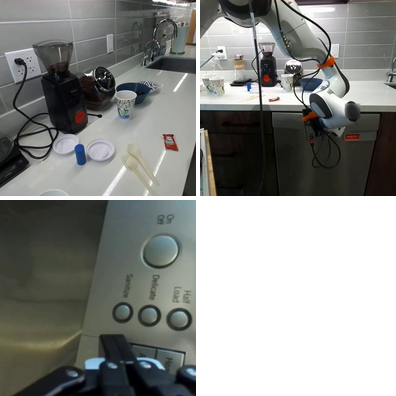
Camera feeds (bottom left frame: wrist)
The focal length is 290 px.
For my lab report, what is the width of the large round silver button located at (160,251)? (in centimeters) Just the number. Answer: 2.1
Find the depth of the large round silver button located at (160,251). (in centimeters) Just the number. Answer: 17.9
